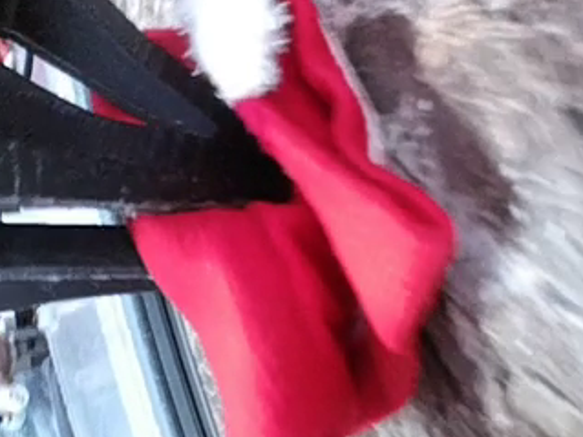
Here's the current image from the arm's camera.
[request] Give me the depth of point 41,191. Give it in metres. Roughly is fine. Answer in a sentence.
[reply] The depth of point 41,191 is 0.08 m.
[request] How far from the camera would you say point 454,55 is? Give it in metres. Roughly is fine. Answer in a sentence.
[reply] The depth of point 454,55 is 0.08 m.
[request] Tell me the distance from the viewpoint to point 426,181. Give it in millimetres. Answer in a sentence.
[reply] From the lens, point 426,181 is about 84 mm away.
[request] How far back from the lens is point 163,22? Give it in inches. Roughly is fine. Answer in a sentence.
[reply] Point 163,22 appears at a camera distance of 7 in.
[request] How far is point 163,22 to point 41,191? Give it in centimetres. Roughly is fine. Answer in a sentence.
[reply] Point 163,22 and point 41,191 are 10 cm apart.
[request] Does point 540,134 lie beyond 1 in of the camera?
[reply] yes
